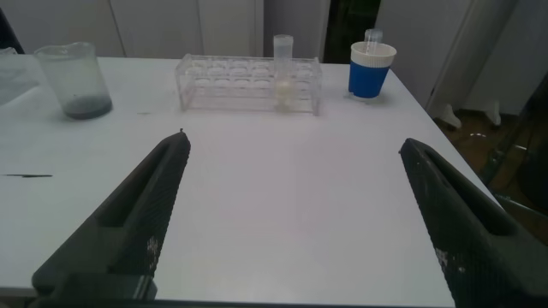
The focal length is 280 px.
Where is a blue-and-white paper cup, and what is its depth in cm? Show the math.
Location: (370, 65)
Opposite edges: (350, 69), (387, 71)
Size in pixels = √((387 - 350)² + (71 - 69)²) = 37 px
Physical size ≈ 6.4 cm
Depth = focal length × physical size / size in pixels = 280 × 6.4 / 37 = 48.4 cm
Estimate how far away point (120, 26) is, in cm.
130.8
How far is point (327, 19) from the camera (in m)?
1.134
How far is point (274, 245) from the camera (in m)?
0.286
